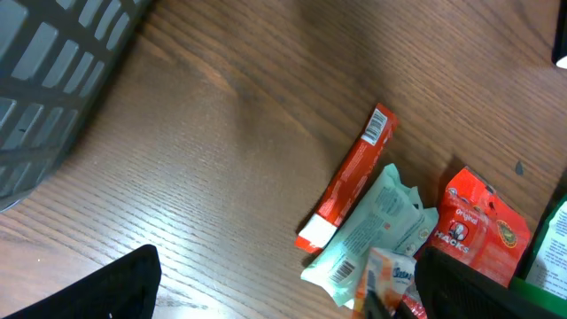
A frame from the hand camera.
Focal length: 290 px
Query: What depth does the camera see the point at (323, 64) at (cm)?
Result: Roughly 27.0 cm.
Query: depth check: the point at (437, 34) vs the point at (233, 21), which is farther
Result: Looks like the point at (437, 34).
Query: Depth estimate for the point at (56, 201), please. Measure in cm.
Result: 23.2 cm from the camera.
Query: The point at (164, 157) is how far from the camera (cm)?
Result: 24.6 cm from the camera.
Query: Where along the depth axis is the point at (404, 225), counting from the camera (cm)?
Result: Looks like 26.3 cm.
Query: What's the depth of the point at (46, 229) in this frame (cm)?
Result: Estimated at 23.1 cm.
